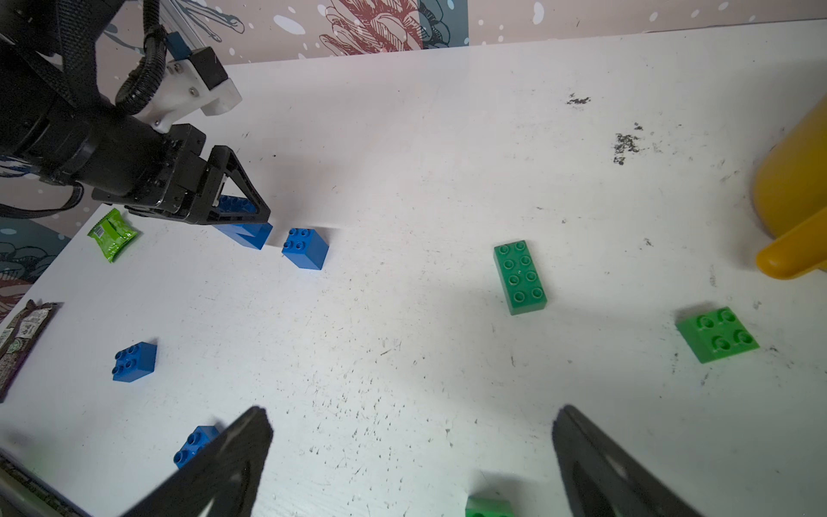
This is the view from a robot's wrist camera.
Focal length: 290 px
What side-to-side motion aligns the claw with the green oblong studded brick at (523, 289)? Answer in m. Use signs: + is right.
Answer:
0.104
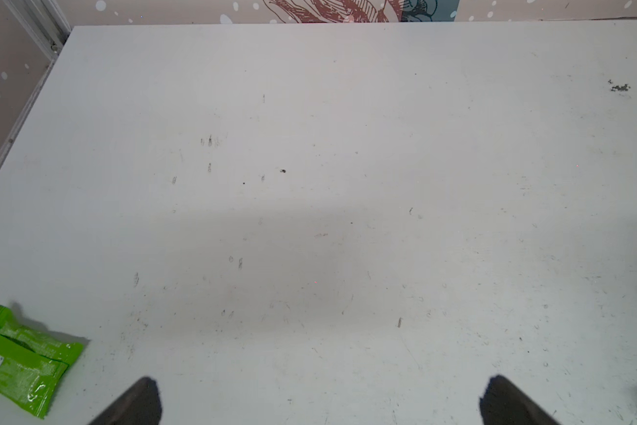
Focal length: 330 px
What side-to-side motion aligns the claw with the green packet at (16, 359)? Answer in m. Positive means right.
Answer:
-0.244
